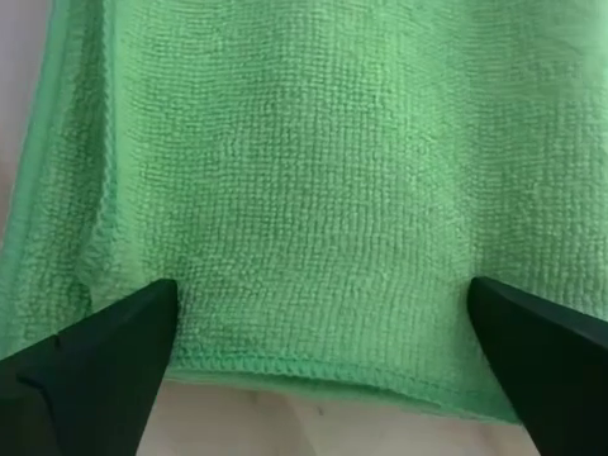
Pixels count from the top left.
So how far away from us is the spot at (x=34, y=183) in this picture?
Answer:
0.104 meters
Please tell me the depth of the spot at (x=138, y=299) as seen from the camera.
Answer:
0.087 meters
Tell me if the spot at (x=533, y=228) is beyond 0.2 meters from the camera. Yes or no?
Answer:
no
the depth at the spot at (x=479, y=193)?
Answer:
0.112 meters
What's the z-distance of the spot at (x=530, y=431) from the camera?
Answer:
0.087 meters
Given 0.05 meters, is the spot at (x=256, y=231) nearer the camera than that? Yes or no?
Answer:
no
